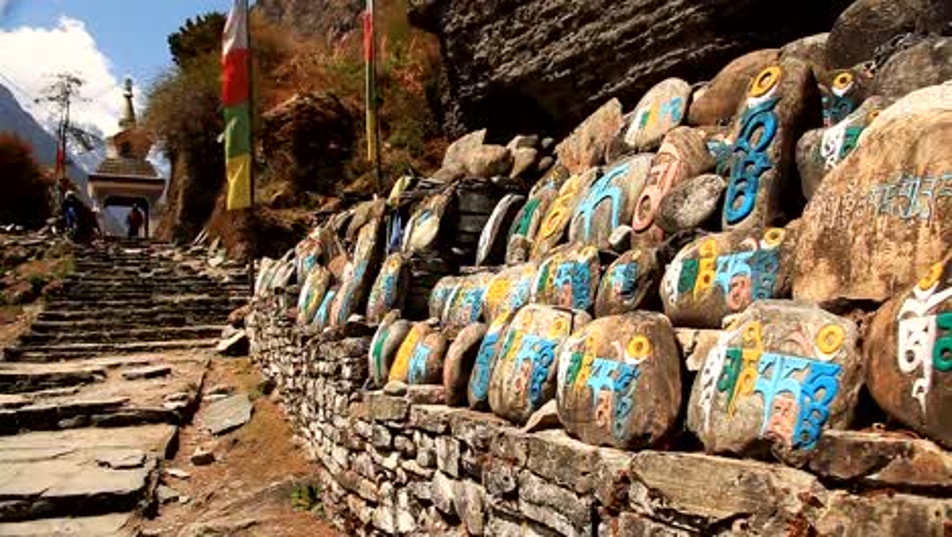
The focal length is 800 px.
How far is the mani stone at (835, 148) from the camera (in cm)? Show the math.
Endpoints: (881, 97), (801, 191)
Real size ≈ 37.4 cm
Size in the image = √((881 - 801)² + (191 - 97)²) = 123 px
Distance = focal length · real size / size in the image = 800 · 37.4 / 123 = 243.3 cm
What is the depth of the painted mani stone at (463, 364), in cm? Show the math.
Endpoints: (472, 323), (448, 405)
Real size ≈ 39.0 cm
Size in the image = √((472 - 448)² + (405 - 323)²) = 85 px
Distance = focal length · real size / size in the image = 800 · 39.0 / 85 = 367.1 cm
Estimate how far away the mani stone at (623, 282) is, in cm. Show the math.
Endpoints: (627, 251), (627, 312)
Real size ≈ 21.9 cm
Size in the image = 312 - 251 = 61 px
Distance = focal length · real size / size in the image = 800 · 21.9 / 61 = 287.2 cm
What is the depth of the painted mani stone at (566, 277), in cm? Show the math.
Endpoints: (535, 277), (599, 277)
Real size ≈ 26.6 cm
Size in the image = 599 - 535 = 64 px
Distance = focal length · real size / size in the image = 800 · 26.6 / 64 = 332.5 cm
